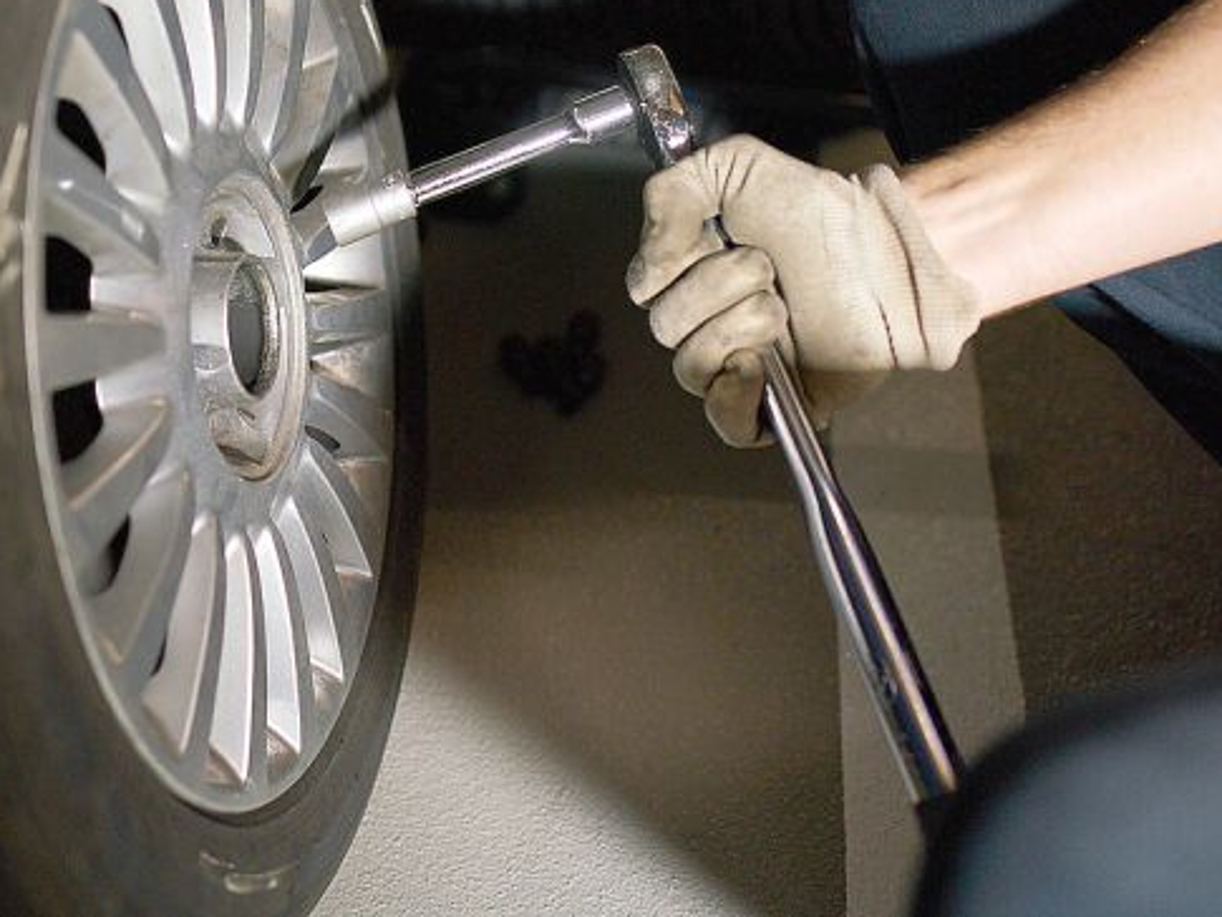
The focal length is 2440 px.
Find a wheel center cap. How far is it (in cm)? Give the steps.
Pixel: (248, 328)
Opposite edges: (240, 180), (255, 479)
Apparent span = sqrt((255 - 240)^2 + (479 - 180)^2) = 299 px
Actual span: about 15.3 cm
Depth = focal length * actual span / apparent span = 2440 * 15.3 / 299 = 124.9 cm
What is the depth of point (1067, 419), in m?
1.65
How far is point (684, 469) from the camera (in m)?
1.60
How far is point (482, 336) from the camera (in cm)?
172.8
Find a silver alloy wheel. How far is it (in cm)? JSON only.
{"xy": [207, 328], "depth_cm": 119.9}
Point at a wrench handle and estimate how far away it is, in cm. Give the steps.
Pixel: (860, 595)
Opposite edges: (714, 222), (941, 797)
Apparent span = sqrt((941 - 714)^2 + (797 - 222)^2) = 618 px
Actual span: about 27.8 cm
Depth = focal length * actual span / apparent span = 2440 * 27.8 / 618 = 109.8 cm
